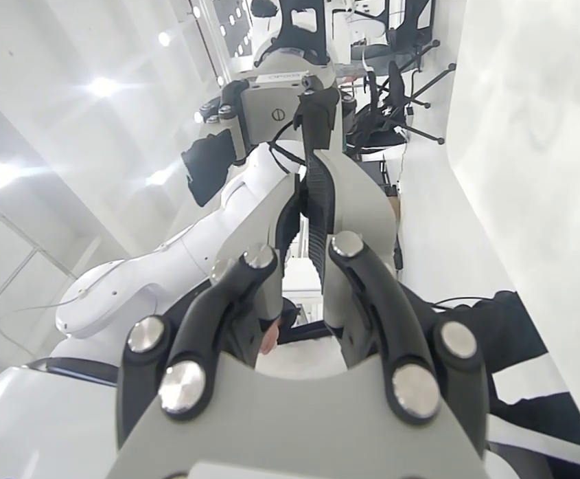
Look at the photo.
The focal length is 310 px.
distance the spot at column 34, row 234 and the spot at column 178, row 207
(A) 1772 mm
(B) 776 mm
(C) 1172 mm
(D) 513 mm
(A)
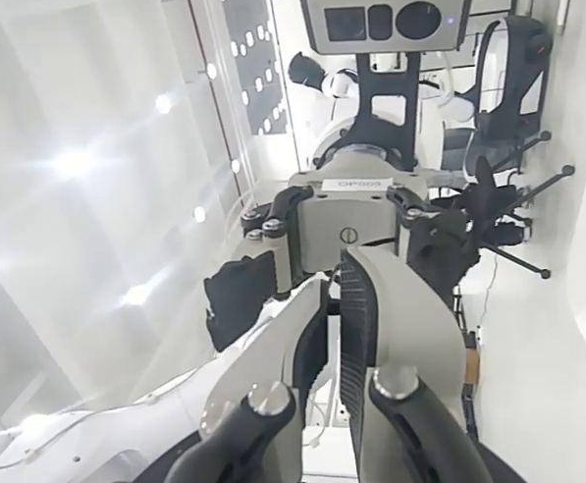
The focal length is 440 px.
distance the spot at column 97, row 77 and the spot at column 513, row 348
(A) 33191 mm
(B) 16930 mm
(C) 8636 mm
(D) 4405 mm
(D)
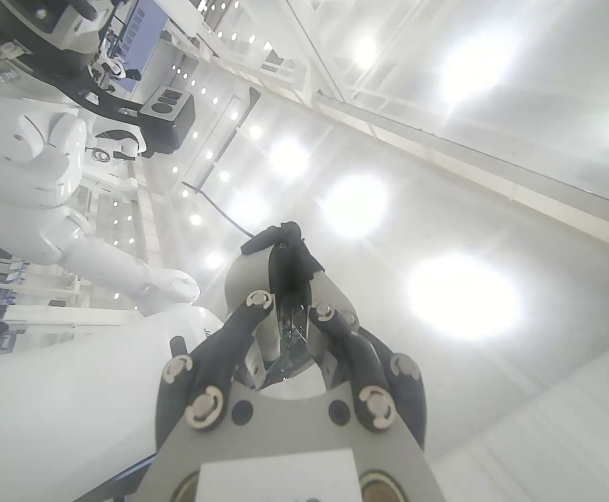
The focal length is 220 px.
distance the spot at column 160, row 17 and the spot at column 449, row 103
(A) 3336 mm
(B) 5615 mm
(B)
